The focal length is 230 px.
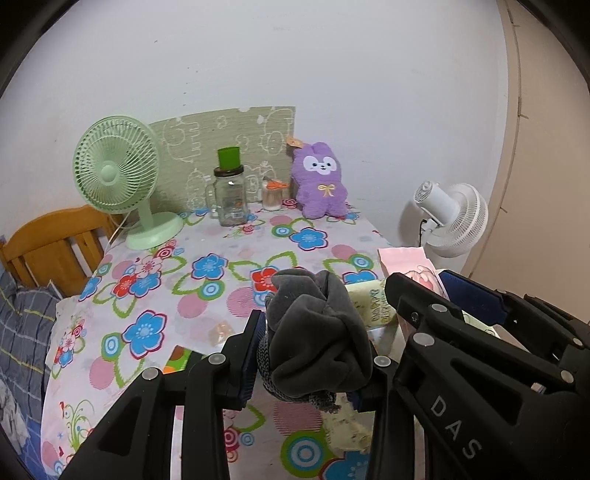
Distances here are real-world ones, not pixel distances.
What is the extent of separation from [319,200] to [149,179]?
15.66 inches

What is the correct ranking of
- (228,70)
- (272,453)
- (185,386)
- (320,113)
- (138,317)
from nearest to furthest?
(185,386)
(272,453)
(138,317)
(228,70)
(320,113)

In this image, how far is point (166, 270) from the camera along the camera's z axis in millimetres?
402

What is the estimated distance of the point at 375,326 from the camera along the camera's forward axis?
10.92 inches

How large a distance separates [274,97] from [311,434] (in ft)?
2.290

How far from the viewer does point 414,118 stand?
601 mm

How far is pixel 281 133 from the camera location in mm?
567

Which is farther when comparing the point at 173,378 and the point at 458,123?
the point at 458,123

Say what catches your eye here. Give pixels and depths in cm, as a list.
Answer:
- bundled grey cloth [317,332]: 6.8 cm
- table [207,236]: 50.3 cm

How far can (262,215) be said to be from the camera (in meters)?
0.585

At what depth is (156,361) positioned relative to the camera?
0.246 metres

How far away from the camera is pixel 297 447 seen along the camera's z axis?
0.177m

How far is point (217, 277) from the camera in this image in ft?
1.283

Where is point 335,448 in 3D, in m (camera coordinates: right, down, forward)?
(0.034, 0.170, 0.148)

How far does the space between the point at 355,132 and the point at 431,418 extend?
0.723m

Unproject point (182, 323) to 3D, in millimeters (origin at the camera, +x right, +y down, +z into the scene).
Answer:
(-174, 100, 304)

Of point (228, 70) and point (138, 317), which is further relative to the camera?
point (228, 70)

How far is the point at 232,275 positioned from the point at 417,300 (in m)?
0.347
